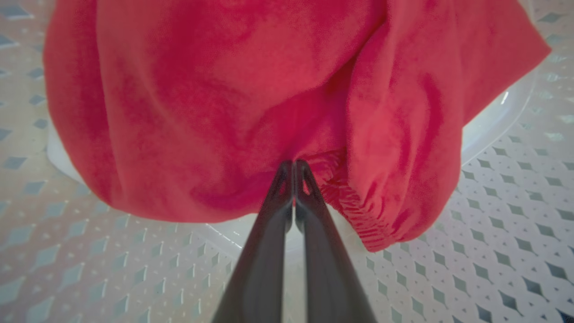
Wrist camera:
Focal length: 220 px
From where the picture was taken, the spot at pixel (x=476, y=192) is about 4.7 in away.
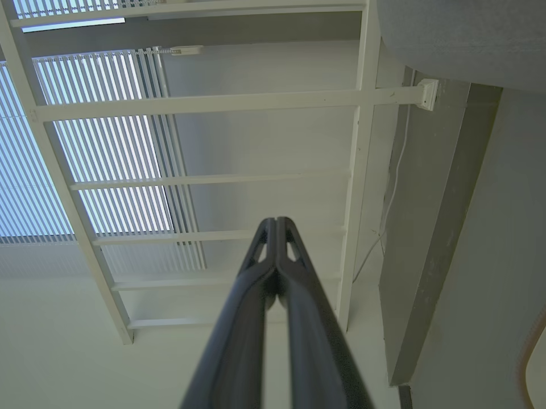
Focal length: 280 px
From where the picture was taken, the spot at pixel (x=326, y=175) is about 31.0 in away.
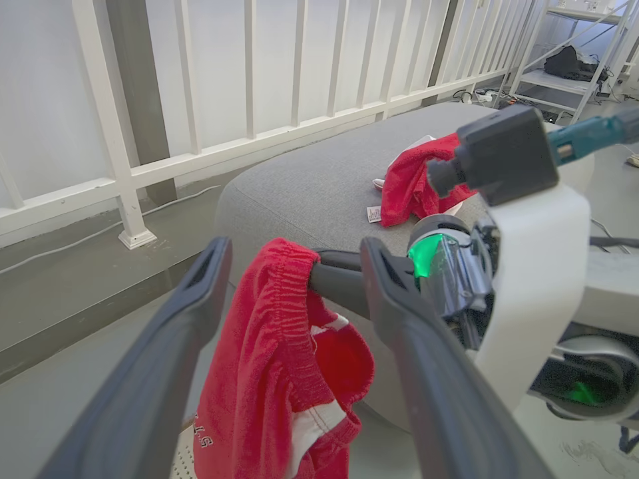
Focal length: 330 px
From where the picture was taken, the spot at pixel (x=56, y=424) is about 19.7 in away.
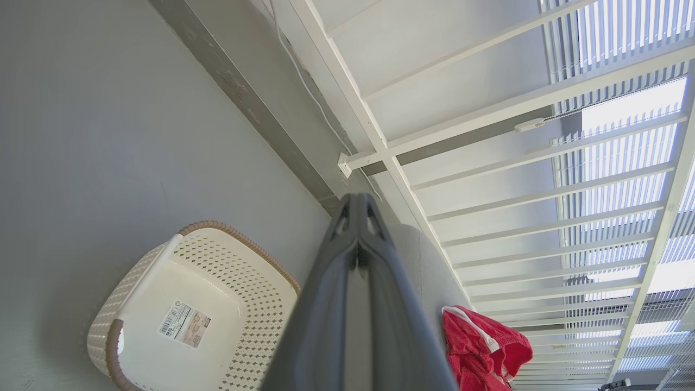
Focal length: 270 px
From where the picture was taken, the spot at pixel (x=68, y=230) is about 13.5 in away.
